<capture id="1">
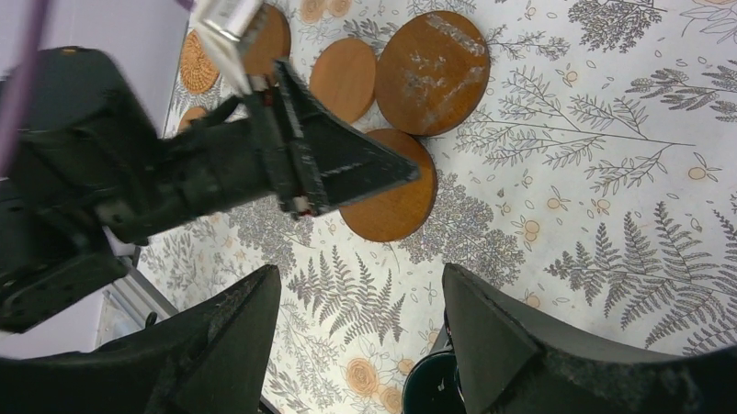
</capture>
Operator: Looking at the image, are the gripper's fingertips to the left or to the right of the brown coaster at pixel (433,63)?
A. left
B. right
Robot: A. left
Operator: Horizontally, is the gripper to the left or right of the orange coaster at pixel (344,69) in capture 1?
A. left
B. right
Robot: B. right
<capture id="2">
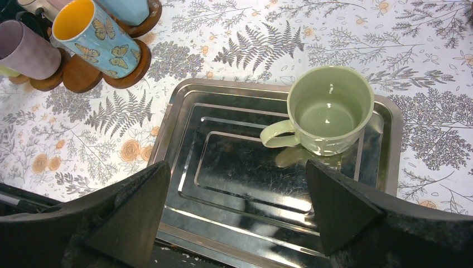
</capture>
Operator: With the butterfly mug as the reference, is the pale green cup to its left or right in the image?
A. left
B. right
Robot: B. right
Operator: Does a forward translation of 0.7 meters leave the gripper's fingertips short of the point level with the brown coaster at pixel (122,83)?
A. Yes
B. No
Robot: B. No
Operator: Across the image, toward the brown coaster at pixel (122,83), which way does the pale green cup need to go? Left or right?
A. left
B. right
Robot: A. left
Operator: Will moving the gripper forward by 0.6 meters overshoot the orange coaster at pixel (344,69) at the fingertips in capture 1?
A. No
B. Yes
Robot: B. Yes
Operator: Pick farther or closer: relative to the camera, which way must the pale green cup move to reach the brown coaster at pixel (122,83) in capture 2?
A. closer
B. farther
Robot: B. farther
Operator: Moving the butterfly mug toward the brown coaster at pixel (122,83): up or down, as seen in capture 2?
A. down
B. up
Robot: A. down
